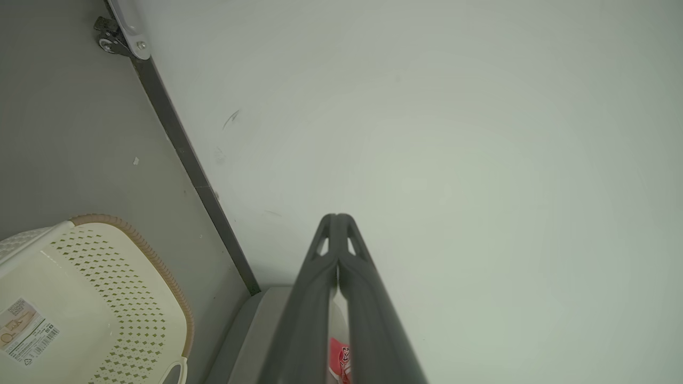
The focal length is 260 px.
From where the camera stands, is the point at (x=464, y=265) or the point at (x=198, y=56) closer?
A: the point at (x=198, y=56)
B: the point at (x=464, y=265)
Answer:
A
is the point at (x=327, y=31) nearer to camera compared to the point at (x=172, y=248)
A: No
B: Yes
Answer:
B
Does the point at (x=610, y=169) lie farther from the camera than the point at (x=605, y=71)?
A: Yes
B: No
Answer:
A
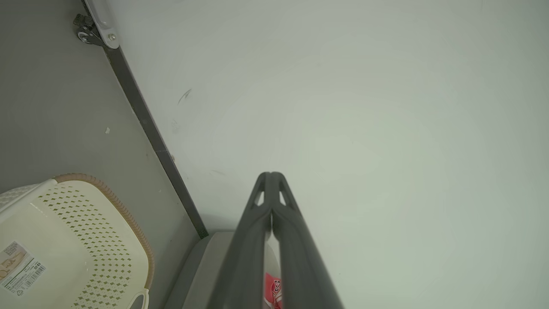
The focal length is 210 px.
From where the camera stands, is the point at (x=281, y=17) or the point at (x=451, y=239) closer?
A: the point at (x=281, y=17)
B: the point at (x=451, y=239)
Answer:
A
is the point at (x=328, y=188) nearer to camera compared to the point at (x=167, y=104)
A: No
B: Yes
Answer:
A
